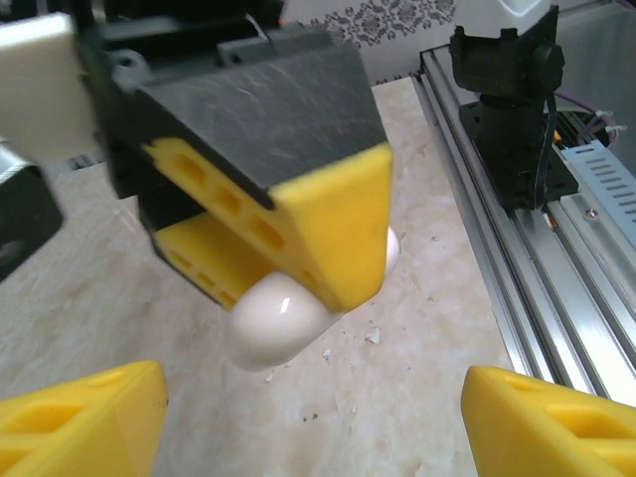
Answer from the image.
Q1. In three-dimensional space, how far apart are the spot at (207,240) and the spot at (525,96)?
A) 21.6 centimetres B) 34.9 centimetres
A1. B

Q2. The spot at (525,96) — depth?
A) 55.6 centimetres B) 35.8 centimetres
A2. B

Q3. How do the spot at (337,28) and the spot at (296,345) compare, which is closer to the camera?
A) the spot at (296,345) B) the spot at (337,28)
A3. A

Q4. Say how far the spot at (246,103) is from the spot at (74,96).
A) 1.6 centimetres B) 0.8 centimetres C) 6.4 centimetres D) 3.2 centimetres
A4. C

